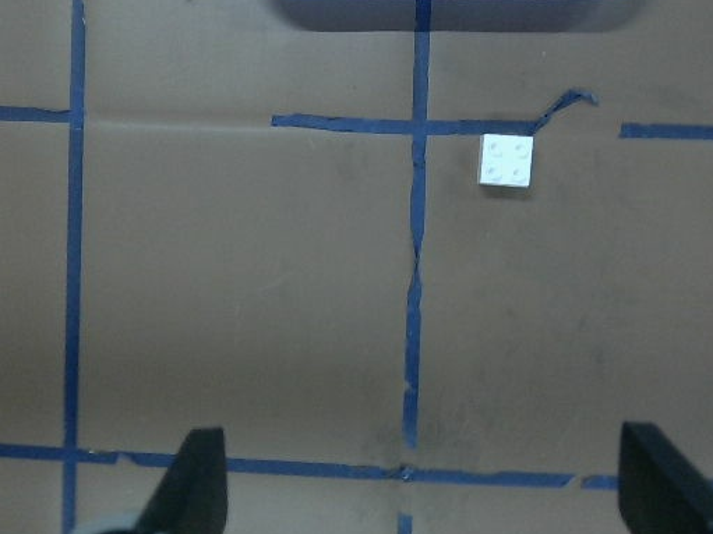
Starting from the current fingertip position, how should the arm move in the gripper frame to reach the white block in centimeters? Positive means right and down and forward.
(7.2, -6.6, 26.7)
